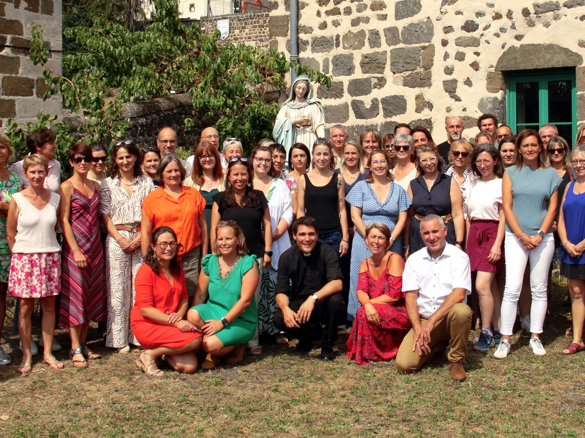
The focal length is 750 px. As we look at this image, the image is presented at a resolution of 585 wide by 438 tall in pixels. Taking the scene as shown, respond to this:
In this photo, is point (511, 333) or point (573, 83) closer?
point (511, 333)

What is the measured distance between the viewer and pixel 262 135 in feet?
26.7

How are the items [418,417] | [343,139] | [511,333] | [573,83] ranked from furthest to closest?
[573,83] > [343,139] > [511,333] > [418,417]

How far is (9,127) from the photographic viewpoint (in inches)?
227

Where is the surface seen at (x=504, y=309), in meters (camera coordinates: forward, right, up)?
(5.07, 1.41, -0.60)

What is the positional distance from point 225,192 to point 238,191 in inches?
3.8

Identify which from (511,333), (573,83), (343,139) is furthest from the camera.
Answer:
(573,83)

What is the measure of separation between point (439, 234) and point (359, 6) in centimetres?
448

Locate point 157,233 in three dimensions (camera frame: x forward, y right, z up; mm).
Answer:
(4748, -858, -89)

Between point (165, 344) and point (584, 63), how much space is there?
506 centimetres

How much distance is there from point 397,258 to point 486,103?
3557mm

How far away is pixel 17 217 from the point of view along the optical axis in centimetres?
469

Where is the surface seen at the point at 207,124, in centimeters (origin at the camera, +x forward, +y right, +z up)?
(821, -93, 104)

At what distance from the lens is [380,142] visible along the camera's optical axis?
6.09 m

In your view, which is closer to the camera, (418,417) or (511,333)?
(418,417)

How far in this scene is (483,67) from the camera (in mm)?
7875

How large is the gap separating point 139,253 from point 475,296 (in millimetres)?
2458

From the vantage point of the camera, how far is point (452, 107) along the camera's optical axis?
26.5 ft

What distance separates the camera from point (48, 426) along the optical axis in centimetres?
379

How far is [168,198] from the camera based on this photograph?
5.06 meters

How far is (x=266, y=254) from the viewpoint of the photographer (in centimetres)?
533

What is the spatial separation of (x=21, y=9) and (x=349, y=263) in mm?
4656

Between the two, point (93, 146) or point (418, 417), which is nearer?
point (418, 417)
